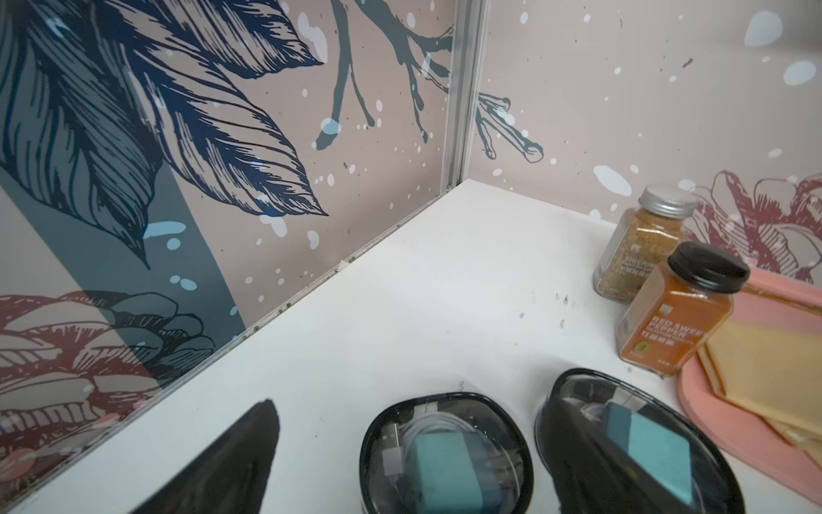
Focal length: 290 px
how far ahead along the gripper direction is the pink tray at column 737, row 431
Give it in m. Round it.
~0.07 m
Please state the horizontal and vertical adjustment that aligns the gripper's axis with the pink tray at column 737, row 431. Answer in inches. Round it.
right by 10 in, down by 5 in
